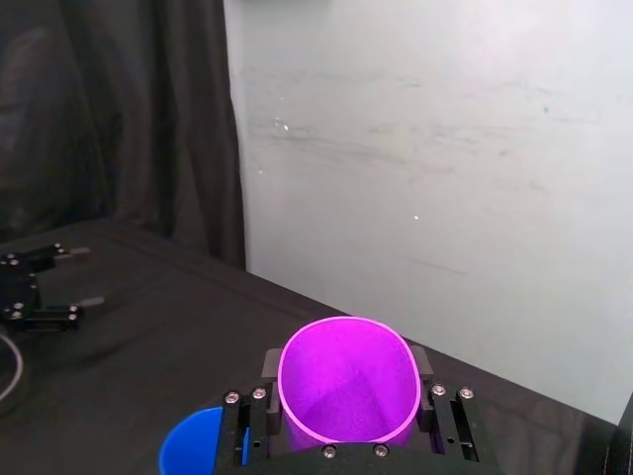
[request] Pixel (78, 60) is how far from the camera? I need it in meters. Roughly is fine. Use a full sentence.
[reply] The z-distance from the camera to pixel (78, 60) is 0.70 m.
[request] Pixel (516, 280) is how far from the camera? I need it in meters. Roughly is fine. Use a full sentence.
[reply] The z-distance from the camera to pixel (516, 280) is 0.66 m.
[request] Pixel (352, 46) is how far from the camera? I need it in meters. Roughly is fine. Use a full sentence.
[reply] The z-distance from the camera to pixel (352, 46) is 0.71 m.
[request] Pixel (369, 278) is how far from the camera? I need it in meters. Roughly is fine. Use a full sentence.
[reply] The z-distance from the camera to pixel (369, 278) is 0.85 m.
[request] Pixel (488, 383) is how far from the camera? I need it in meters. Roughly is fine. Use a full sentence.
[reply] The z-distance from the camera to pixel (488, 383) is 0.41 m.
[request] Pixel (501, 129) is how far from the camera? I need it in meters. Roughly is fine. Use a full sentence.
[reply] The z-distance from the camera to pixel (501, 129) is 0.60 m.
